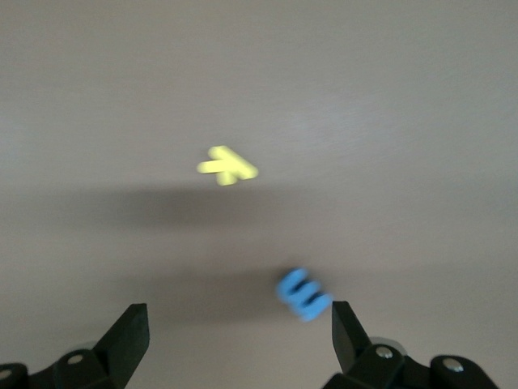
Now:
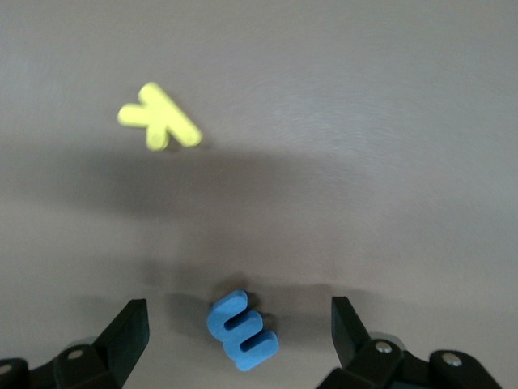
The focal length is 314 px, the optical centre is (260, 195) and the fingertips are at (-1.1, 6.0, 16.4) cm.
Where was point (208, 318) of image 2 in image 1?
[277, 288]
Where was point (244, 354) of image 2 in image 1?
[305, 310]
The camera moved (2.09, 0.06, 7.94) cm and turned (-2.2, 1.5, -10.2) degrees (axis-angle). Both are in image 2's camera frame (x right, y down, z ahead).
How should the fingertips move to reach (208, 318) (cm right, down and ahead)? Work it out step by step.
Match in image 1: (277, 288)
Lens distortion: small
Without the rotation = (277, 288) rotated by (2.2, -1.5, 10.2) degrees = (253, 276)
Shift in x = 253 - 208 = 45 px
Pixels from centre = 253 - 260 = -7 px
Depth = (focal length · move right - pixels from centre · move ahead) / shift = (314 · 2.09 - (-7) · 7.94) / 45 = (656.26 - (-55.58)) / 45 = 711.84 / 45 = 15.8 cm
Right of the camera = (x - centre x) · depth / focal length = (208 - 260) · 15.8 / 314 = -2.6 cm
Down from the camera = (y - centre y) · depth / focal length = (318 - 195) · 15.8 / 314 = 6.2 cm
Offset = (right, down, depth) - fingertips = (-2.6, 6.2, 15.8) - (-1.1, 6.0, 16.4) = (-1.5, 0.2, -0.6) cm
Is that point where the fingertips would close? yes
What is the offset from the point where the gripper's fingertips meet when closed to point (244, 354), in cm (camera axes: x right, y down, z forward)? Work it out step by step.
Match in image 1: (305, 310)
Lens distortion: small
Without the rotation = (305, 310) rotated by (2.2, -1.5, 10.2) degrees = (276, 302)
Shift in y = 302 - 354 = -52 px
Pixels from centre = 302 - 195 = 107 px
Depth = (focal length · move down - pixels from centre · move ahead) / shift = (314 · 0.06 - 107 · 7.94) / (-52) = (18.84 - 849.58) / (-52) = -830.74 / (-52) = 16.0 cm
Right of the camera = (x - centre x) · depth / focal length = (244 - 260) · 16.0 / 314 = -0.8 cm
Down from the camera = (y - centre y) · depth / focal length = (354 - 195) · 16.0 / 314 = 8.1 cm
Offset = (right, down, depth) - fingertips = (-0.8, 8.1, 16.0) - (-1.1, 6.0, 16.4) = (0.3, 2.1, -0.4) cm
Is that point where the fingertips would close? no
